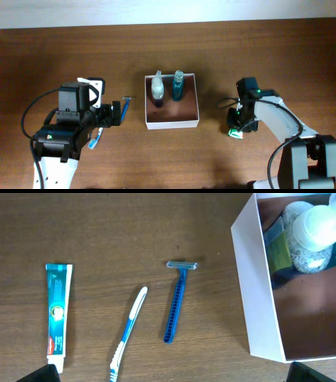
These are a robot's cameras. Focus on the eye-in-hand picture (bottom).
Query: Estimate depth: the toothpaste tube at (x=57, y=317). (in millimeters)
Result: 303 millimeters.
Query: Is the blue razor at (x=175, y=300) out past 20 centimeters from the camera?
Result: Yes.
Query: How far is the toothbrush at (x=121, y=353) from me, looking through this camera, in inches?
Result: 12 inches.
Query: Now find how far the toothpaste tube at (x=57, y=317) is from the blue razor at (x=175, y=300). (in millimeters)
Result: 155 millimeters.
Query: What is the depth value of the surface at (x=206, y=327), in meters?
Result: 0.32 meters.
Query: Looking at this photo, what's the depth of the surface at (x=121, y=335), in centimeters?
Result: 32 centimeters.
